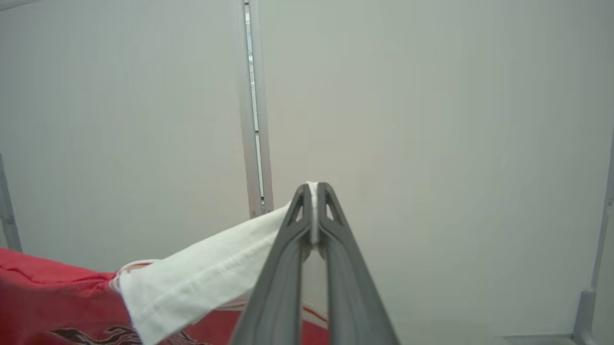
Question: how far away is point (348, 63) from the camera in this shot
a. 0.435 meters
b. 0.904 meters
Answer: a. 0.435 meters

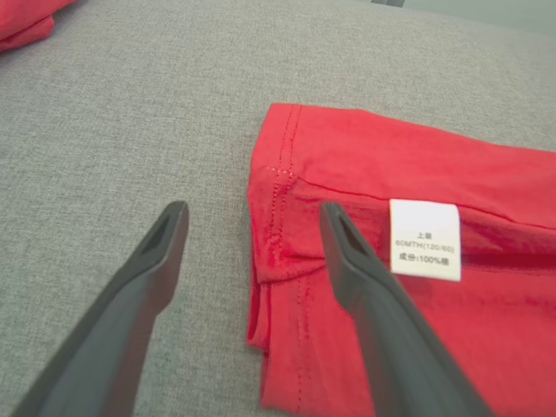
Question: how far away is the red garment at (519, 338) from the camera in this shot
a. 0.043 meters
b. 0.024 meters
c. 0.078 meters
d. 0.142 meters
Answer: d. 0.142 meters

